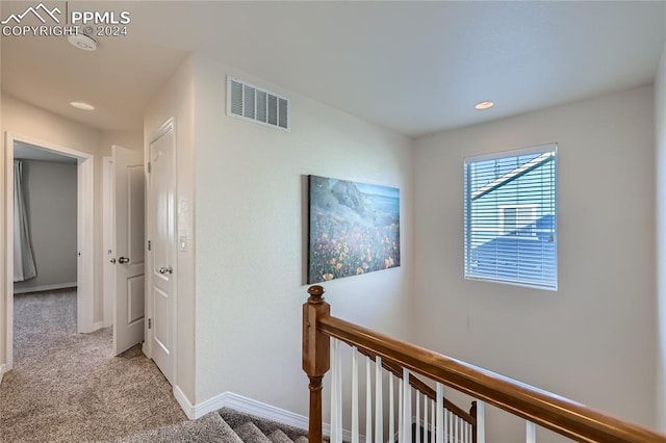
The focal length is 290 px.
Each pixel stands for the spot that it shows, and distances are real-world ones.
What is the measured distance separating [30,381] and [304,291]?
2.17m

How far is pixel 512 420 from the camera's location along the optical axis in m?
2.90

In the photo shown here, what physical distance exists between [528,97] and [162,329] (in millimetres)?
3561

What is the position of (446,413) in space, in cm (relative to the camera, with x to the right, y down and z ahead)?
(92, 156, 238)

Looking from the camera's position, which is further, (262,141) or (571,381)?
(571,381)

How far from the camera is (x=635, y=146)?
2318mm

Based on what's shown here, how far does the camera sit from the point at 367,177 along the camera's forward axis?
3.12m

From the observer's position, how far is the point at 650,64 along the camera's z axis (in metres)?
1.97

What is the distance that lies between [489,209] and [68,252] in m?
7.19

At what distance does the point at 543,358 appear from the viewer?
274 centimetres

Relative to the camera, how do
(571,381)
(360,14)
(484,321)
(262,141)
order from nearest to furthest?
(360,14) < (262,141) < (571,381) < (484,321)

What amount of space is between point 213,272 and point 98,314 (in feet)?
8.41

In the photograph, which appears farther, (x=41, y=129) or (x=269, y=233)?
(x=41, y=129)

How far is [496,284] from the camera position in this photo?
10.00 ft

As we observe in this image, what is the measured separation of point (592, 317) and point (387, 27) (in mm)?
2837

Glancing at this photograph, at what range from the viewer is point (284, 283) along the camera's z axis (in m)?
2.33

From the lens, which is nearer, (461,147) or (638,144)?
(638,144)

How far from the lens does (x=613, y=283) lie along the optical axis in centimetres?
242

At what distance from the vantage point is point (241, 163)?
2.08 m

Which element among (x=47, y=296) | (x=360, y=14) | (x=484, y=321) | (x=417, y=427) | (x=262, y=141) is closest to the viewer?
(x=360, y=14)

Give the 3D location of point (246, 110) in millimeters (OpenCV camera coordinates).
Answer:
(-623, -795, 2104)

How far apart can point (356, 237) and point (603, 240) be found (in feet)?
6.84

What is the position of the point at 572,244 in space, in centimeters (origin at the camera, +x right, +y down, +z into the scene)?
(213, 21, 260)
